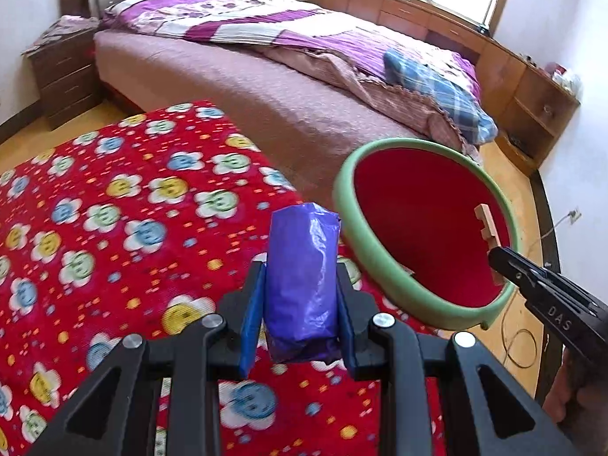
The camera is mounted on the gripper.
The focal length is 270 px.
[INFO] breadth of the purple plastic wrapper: 0.03 metres
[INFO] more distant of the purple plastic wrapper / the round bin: the round bin
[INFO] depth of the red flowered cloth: 0.20 metres
